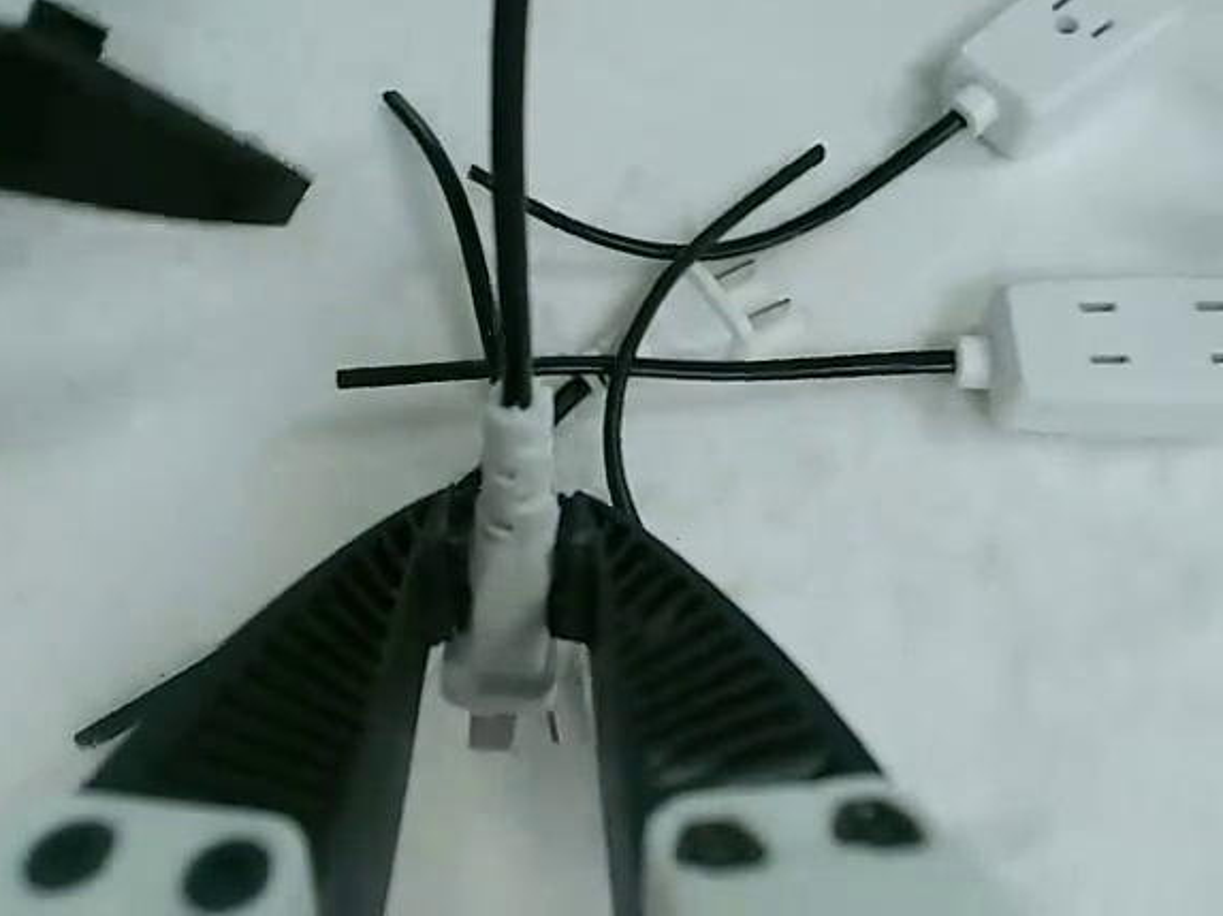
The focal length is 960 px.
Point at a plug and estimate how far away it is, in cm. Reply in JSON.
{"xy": [1098, 355], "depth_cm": 19.5}
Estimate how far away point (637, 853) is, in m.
0.079
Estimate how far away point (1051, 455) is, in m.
0.207
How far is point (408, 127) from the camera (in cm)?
25.8
